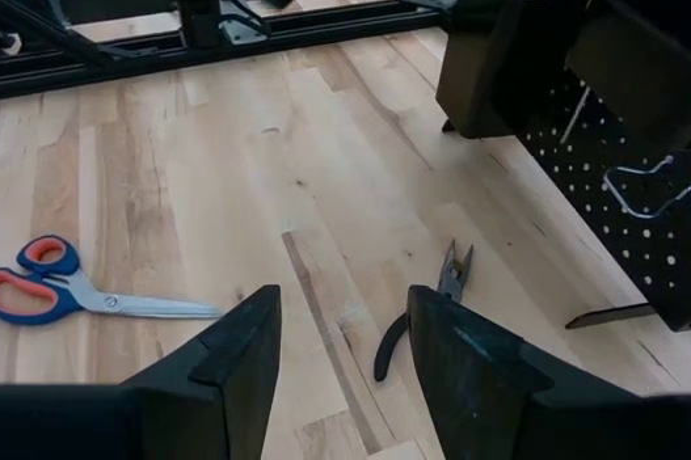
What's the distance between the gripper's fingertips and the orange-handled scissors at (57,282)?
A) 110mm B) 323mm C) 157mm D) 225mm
B) 323mm

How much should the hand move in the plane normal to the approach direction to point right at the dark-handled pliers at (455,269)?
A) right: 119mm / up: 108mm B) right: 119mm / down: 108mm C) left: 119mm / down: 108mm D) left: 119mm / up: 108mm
B) right: 119mm / down: 108mm

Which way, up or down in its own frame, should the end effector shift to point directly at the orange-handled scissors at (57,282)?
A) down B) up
A) down

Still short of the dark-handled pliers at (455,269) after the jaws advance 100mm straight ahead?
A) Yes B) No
A) Yes

